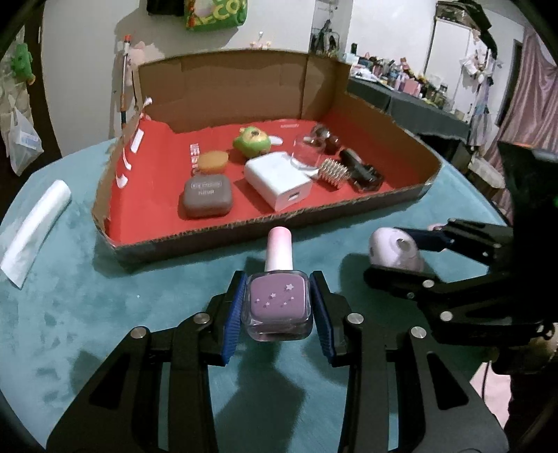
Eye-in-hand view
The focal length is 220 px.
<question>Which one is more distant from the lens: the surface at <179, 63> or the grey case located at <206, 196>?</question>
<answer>surface at <179, 63></answer>
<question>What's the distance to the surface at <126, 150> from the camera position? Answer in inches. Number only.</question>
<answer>7.2</answer>
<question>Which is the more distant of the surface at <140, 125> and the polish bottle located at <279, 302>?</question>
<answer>surface at <140, 125></answer>
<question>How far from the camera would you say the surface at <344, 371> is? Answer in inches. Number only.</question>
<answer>4.5</answer>
